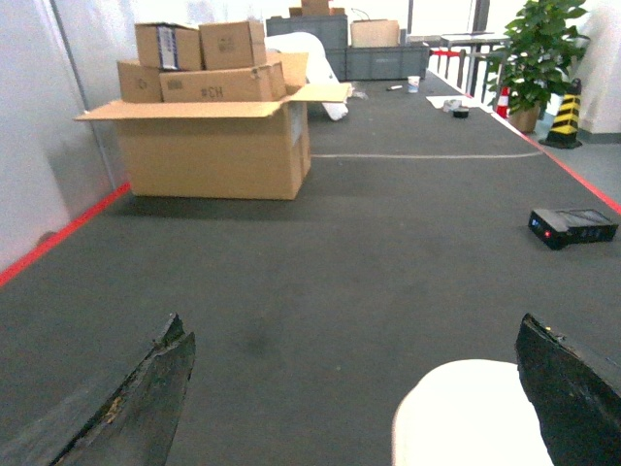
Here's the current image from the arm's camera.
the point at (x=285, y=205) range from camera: 1.015 meters
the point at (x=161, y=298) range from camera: 0.692 meters
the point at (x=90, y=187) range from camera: 1.074 meters
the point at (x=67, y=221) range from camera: 0.985 meters
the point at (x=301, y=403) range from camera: 0.492 meters
